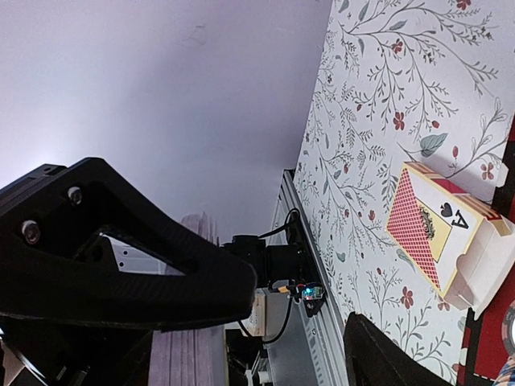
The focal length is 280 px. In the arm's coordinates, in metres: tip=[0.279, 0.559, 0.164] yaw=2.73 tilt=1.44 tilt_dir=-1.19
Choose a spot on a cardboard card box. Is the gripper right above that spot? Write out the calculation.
Cardboard card box: at (459, 240)
Where the gripper would land: (262, 331)
Gap right in the image ~ -0.010 m (measured parallel to the ground, though from here the point appears right of the landing spot)
Gap up in the image ~ 0.031 m
Image right, in the arm's axes = (cos(yaw), sin(yaw)) = (cos(2.73), sin(2.73)) = (-0.916, 0.400)
Image up, in the arm's axes = (-sin(yaw), cos(yaw)) = (-0.400, -0.916)
Move = gap right * image right + gap up * image up = -0.010 * (-0.916, 0.400) + 0.031 * (-0.400, -0.916) = (-0.003, -0.032) m
Target = tip + move = (0.279, 0.559) + (-0.003, -0.032) = (0.276, 0.527) m
Distance to move = sqrt((-0.003)**2 + (-0.032)**2) = 0.032 m
Lined up (within 0.02 m)? 0.032 >= 0.02, so no
